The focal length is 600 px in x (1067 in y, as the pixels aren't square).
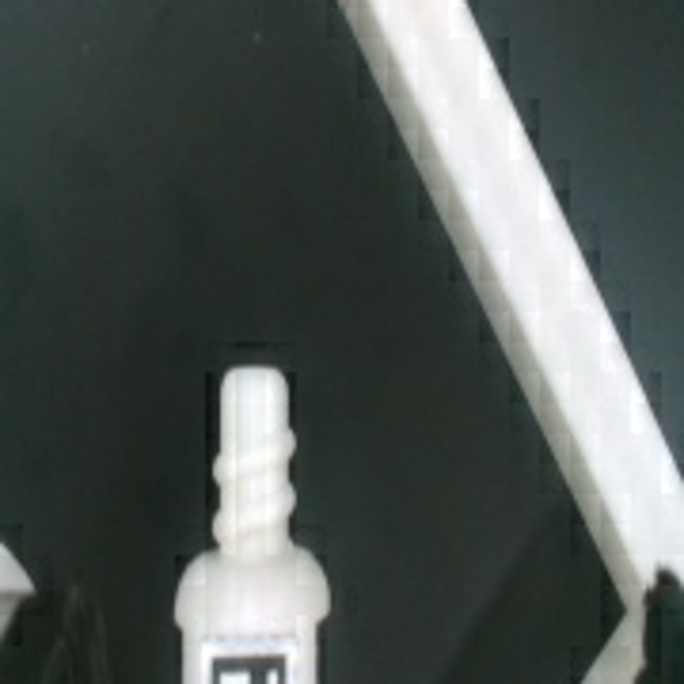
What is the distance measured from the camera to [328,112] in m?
0.194

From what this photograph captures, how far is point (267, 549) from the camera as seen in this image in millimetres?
165

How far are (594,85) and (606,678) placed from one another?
11.1 cm

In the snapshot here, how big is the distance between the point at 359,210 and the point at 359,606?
0.243 feet

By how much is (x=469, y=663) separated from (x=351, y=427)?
61 millimetres

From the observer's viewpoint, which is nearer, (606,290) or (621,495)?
(621,495)

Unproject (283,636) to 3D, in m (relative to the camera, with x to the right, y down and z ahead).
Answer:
(-0.015, 0.043, 0.156)

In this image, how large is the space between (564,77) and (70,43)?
158mm

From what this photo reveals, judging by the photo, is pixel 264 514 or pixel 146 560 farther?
pixel 146 560

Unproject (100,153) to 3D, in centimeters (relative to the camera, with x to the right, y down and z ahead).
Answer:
(-7.5, -3.3, 18.8)

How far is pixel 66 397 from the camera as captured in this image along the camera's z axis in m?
0.189

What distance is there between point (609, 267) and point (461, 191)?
6.8 centimetres

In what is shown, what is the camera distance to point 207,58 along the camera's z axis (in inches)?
7.48

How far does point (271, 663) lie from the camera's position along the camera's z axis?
0.155m

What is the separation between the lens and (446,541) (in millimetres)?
203

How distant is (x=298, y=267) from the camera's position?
195 millimetres

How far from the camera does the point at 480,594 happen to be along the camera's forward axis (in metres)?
0.204

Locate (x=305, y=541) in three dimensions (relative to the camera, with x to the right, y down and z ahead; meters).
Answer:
(-0.012, 0.037, 0.198)

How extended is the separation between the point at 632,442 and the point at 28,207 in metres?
0.185

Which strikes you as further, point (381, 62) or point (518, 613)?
point (518, 613)

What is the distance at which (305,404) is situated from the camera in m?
0.197
